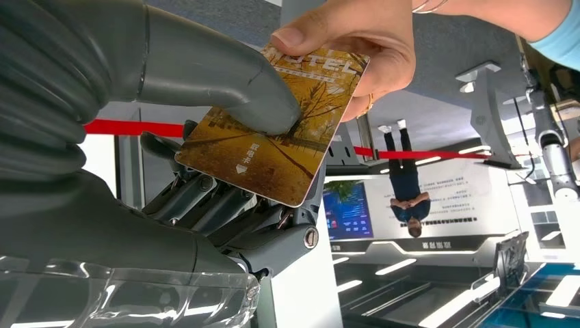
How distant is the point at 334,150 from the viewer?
1.194 meters

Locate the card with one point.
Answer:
[274,147]

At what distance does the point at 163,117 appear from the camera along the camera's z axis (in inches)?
110.67

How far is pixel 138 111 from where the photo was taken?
2638 millimetres

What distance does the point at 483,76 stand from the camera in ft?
9.065

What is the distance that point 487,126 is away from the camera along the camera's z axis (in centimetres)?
274.4
